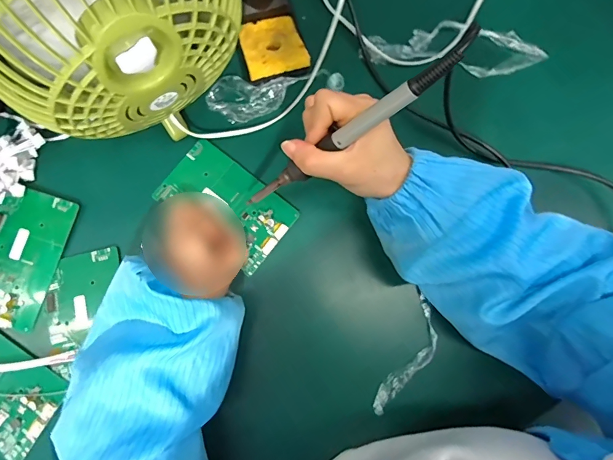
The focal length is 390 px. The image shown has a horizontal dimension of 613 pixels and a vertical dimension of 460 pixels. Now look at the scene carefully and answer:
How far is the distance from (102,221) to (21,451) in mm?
221

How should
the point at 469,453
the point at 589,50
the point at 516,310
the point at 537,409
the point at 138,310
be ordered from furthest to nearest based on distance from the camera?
the point at 589,50 > the point at 537,409 > the point at 516,310 > the point at 138,310 > the point at 469,453

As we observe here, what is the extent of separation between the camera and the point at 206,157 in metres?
0.40

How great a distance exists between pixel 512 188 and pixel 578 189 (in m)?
0.16

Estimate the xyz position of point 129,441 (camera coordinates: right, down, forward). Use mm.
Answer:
(-125, 148, 270)

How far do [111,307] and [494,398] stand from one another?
0.36 m

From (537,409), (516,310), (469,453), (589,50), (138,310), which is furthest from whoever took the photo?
(589,50)

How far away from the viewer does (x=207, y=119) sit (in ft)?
1.31

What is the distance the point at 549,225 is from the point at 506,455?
0.17 meters

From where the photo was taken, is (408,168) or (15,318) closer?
(408,168)

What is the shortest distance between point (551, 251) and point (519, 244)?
2.7 centimetres

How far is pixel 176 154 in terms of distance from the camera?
39.3 centimetres

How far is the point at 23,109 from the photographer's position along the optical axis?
0.837 ft

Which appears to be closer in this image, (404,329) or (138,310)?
(138,310)

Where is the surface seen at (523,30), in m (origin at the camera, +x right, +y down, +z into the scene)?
(0.294, -0.275, 0.559)

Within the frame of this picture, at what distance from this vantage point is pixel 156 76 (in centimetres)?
25.2

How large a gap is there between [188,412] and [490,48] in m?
0.48

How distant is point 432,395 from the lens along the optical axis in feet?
1.32

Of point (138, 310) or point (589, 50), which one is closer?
point (138, 310)

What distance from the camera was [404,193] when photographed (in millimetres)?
311

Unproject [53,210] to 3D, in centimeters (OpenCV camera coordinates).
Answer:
(-25.7, -1.9, 36.7)

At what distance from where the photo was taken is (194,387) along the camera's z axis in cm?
29.7

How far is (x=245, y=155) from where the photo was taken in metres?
0.40
